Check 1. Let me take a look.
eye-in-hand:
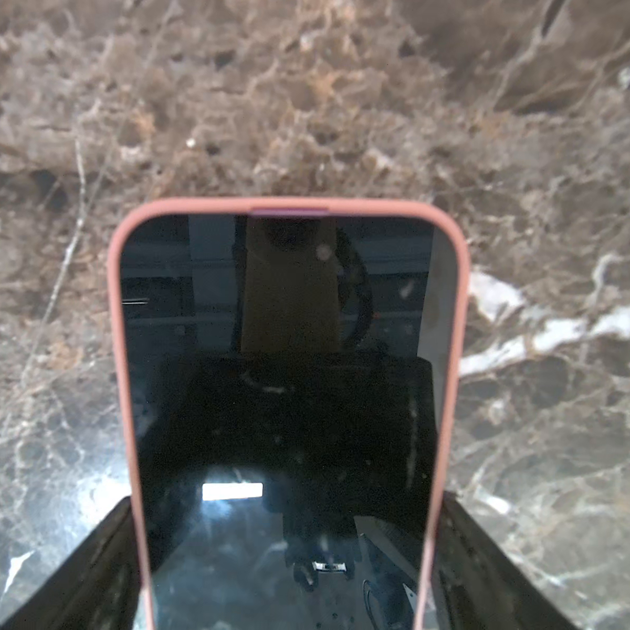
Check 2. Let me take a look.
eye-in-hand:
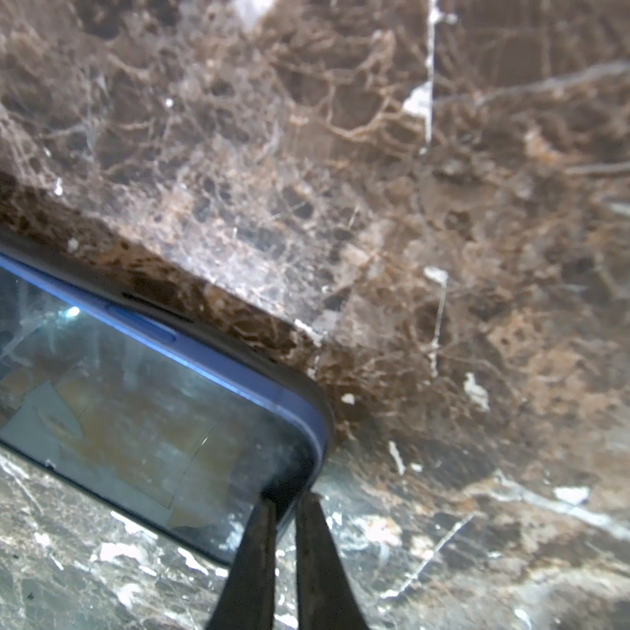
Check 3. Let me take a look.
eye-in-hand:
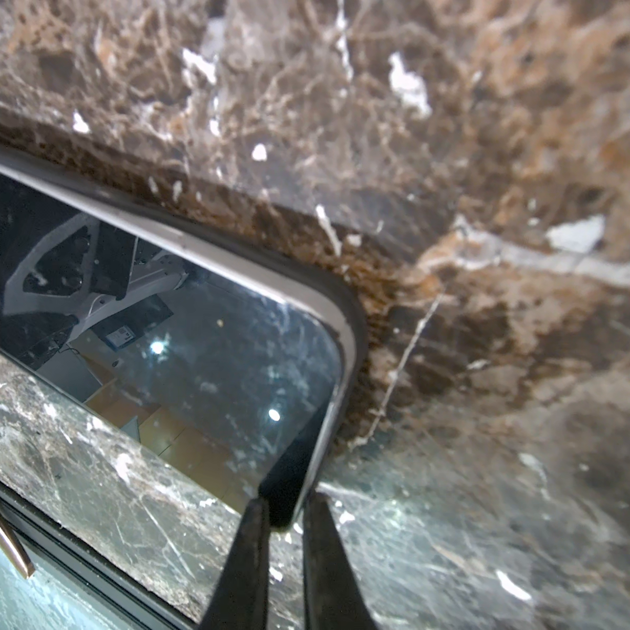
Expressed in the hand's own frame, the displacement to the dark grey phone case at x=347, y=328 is 1.3cm right, 5.2cm up and 0.1cm forward.
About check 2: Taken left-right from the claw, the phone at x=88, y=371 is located 5.4cm left.
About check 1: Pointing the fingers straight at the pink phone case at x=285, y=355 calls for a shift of 0.1cm right and 4.3cm up.
